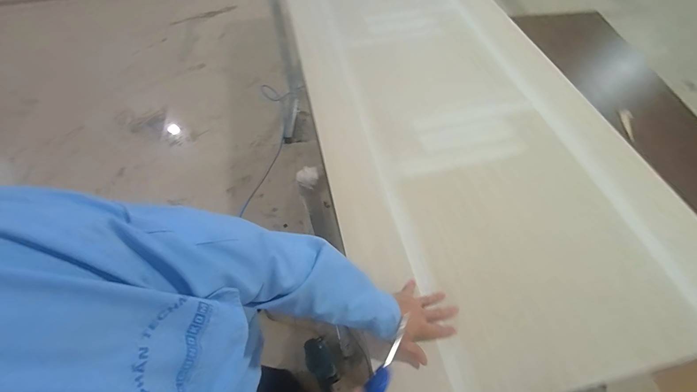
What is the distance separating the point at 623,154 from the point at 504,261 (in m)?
0.350

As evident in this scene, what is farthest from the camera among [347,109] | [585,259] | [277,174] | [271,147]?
[271,147]

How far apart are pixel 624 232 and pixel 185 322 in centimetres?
80.3

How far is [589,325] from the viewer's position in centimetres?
58.2

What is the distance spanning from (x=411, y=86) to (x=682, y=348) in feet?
2.701

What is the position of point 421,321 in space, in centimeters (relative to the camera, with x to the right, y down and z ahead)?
(13.3, 22.8, 55.8)

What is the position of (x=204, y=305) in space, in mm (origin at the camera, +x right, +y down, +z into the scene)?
(-116, 88, 248)

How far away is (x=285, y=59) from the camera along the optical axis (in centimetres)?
207.7

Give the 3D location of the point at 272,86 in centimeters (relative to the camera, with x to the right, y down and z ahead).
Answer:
(-50.6, -72.9, 204.0)

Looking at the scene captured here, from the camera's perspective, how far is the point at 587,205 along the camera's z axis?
2.281ft

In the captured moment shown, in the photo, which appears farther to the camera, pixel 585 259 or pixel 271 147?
pixel 271 147

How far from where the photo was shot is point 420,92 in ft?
3.045

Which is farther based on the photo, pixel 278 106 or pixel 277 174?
pixel 278 106

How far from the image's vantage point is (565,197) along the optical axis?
724mm

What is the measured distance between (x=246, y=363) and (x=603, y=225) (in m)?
0.771

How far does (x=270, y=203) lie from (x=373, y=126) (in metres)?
0.977

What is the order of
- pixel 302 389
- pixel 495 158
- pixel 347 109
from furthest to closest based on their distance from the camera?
pixel 302 389 > pixel 347 109 > pixel 495 158

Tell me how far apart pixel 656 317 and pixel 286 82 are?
2.053 metres

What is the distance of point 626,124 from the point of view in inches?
67.22

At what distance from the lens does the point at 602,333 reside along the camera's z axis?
57.1 cm

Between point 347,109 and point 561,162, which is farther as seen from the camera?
point 347,109

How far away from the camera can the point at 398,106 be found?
0.910 meters

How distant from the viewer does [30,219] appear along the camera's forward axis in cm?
15.7
